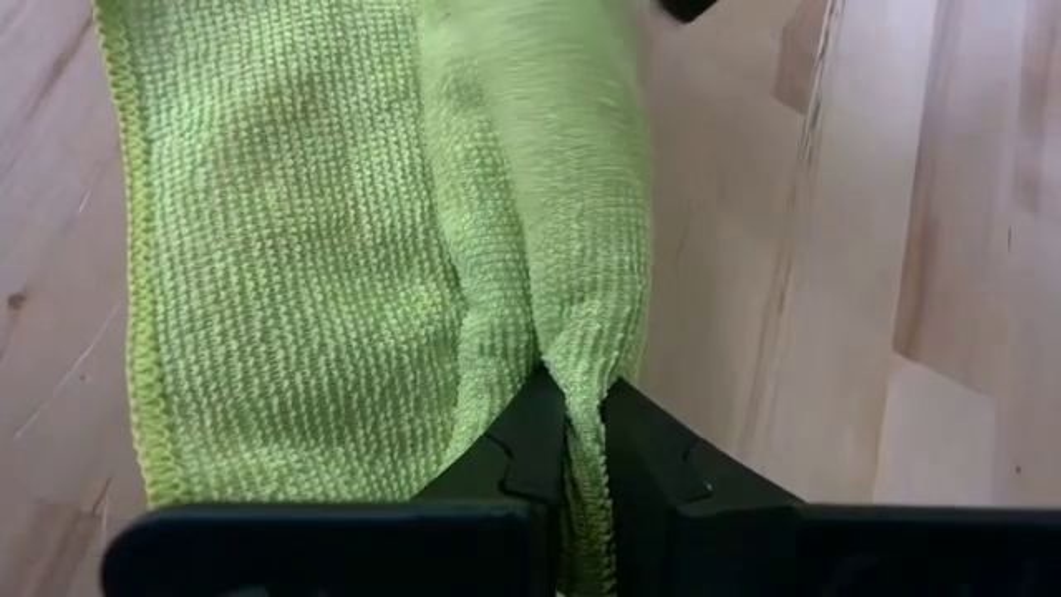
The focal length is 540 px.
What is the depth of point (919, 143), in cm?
13.1
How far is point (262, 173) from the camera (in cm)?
9.1
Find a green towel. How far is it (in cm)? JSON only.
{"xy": [385, 148], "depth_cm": 10.2}
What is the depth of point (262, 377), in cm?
8.6
